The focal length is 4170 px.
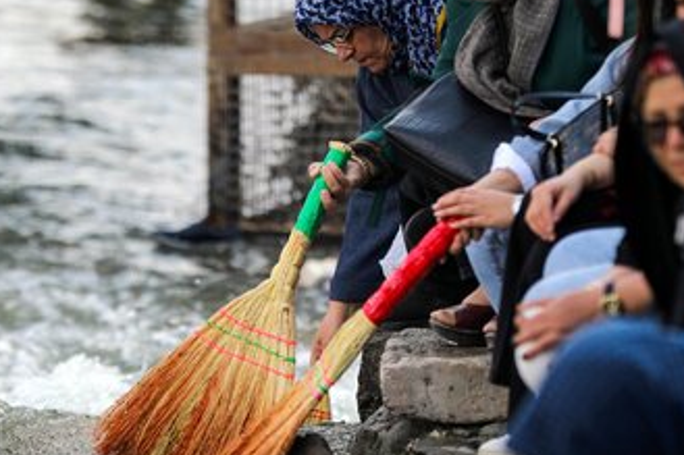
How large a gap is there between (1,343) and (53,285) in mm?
1870

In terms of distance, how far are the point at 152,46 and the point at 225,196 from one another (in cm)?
1363

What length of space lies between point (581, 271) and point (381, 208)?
347 cm

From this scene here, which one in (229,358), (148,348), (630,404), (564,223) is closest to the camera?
(630,404)

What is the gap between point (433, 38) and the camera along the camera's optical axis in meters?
11.5

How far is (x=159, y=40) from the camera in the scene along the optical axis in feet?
111

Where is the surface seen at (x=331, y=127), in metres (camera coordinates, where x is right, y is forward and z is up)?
(-0.05, 18.86, 0.45)

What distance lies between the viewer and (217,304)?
17.7 m

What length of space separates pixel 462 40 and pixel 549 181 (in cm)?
157

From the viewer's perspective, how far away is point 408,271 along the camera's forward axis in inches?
400

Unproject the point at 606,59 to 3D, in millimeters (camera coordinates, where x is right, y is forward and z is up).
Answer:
(630, 9973, 402)

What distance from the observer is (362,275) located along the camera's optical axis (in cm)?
1205

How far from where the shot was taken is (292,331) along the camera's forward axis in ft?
36.0

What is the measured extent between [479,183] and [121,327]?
789cm

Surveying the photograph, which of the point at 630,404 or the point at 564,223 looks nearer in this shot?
the point at 630,404

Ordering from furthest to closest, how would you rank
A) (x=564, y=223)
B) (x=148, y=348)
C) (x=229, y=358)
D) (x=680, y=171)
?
(x=148, y=348) → (x=229, y=358) → (x=564, y=223) → (x=680, y=171)

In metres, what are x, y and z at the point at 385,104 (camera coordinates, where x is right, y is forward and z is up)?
(0.12, 11.73, 0.34)

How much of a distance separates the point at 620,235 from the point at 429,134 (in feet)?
5.78

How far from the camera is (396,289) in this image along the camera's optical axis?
10.2m

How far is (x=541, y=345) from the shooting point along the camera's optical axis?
8013 mm

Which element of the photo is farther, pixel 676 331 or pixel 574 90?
pixel 574 90

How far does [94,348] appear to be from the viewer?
1674 cm

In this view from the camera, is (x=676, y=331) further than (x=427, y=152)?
No
